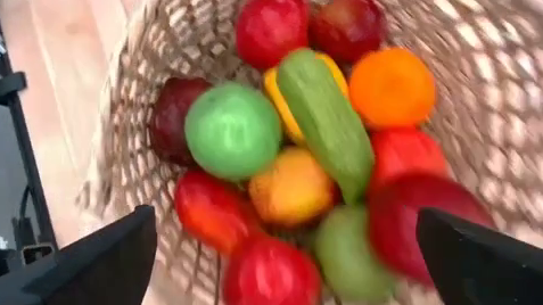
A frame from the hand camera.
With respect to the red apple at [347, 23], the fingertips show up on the left side of the frame.
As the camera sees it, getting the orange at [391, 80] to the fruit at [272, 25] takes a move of 10 cm to the left, 5 cm up and 2 cm forward.
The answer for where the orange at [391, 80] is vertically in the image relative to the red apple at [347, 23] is down.
